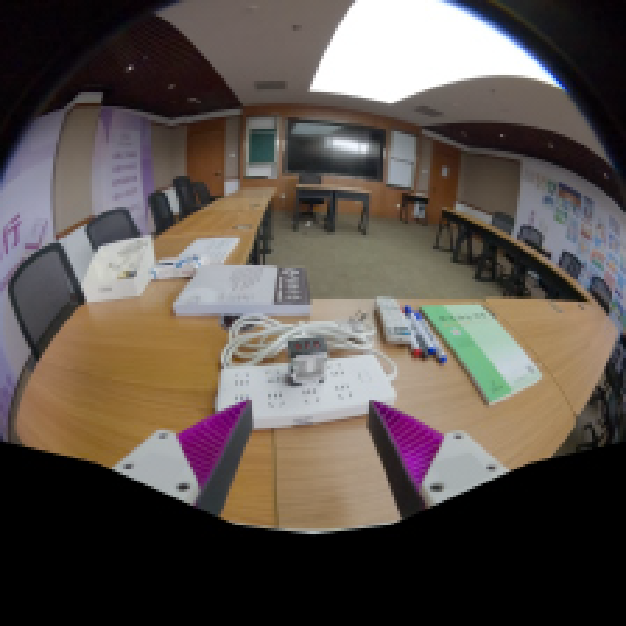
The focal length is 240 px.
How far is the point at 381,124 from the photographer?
4290 mm

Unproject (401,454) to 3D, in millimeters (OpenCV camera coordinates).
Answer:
(38, 62, 88)

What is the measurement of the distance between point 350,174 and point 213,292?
5.577m

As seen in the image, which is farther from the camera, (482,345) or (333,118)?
(333,118)

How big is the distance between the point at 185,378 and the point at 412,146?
657.6cm

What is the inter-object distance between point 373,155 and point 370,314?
576.2 centimetres

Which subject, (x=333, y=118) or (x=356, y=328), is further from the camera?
(x=333, y=118)

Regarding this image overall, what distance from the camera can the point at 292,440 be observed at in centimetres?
25.6

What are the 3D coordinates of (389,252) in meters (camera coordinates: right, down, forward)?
(1.059, -0.820, 3.217)

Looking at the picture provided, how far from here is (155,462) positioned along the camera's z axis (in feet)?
0.219

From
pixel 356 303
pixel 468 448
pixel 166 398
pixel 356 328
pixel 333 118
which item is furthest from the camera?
pixel 333 118

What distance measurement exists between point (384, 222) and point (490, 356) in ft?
17.688

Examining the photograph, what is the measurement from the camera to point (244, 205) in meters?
1.644

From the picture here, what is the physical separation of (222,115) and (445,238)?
18.784 feet

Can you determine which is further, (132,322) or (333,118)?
(333,118)

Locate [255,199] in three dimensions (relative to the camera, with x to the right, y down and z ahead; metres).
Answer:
(-0.499, -0.970, 1.921)

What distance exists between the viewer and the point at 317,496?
198 millimetres

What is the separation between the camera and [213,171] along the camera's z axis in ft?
15.228

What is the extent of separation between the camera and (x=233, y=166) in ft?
15.244

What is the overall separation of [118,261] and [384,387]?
69.7 cm

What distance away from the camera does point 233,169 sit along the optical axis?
15.393 ft

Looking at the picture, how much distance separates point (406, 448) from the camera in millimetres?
92

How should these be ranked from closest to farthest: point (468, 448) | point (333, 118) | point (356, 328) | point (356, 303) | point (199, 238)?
1. point (468, 448)
2. point (356, 328)
3. point (356, 303)
4. point (199, 238)
5. point (333, 118)
